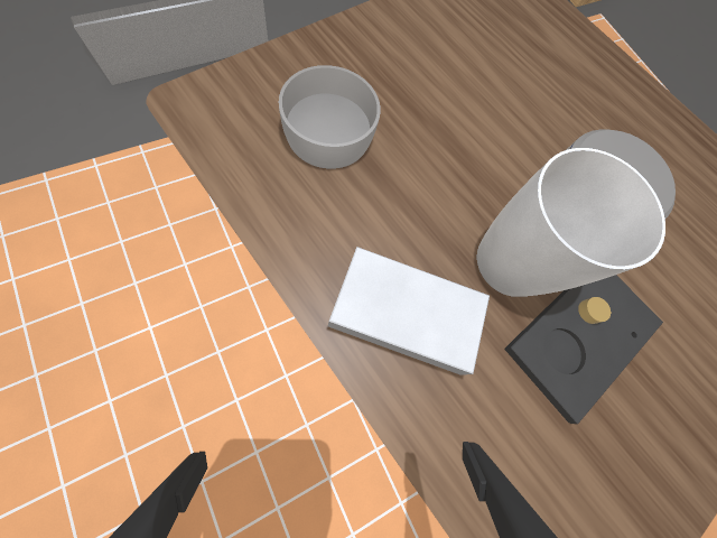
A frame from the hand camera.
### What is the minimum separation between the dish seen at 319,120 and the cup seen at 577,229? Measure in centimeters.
10

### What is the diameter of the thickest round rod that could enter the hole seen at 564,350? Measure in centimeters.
3

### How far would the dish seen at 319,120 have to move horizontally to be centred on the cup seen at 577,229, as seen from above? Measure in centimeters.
17

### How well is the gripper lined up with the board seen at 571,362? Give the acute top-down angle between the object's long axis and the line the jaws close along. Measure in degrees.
37

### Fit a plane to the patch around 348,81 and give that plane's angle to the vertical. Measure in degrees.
2

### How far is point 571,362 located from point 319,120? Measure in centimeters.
25

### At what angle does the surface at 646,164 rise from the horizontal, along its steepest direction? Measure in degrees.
0

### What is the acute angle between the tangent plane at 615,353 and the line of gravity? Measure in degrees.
90

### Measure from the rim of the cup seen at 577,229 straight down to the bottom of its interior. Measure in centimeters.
8

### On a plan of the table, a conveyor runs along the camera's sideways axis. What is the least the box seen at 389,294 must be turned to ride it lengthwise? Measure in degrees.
19

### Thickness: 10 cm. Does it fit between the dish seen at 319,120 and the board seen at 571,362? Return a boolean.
true

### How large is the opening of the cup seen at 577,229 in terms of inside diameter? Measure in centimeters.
7

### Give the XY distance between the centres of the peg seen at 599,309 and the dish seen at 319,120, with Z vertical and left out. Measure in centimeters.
23

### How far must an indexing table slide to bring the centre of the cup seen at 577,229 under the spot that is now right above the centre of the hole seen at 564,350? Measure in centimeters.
7

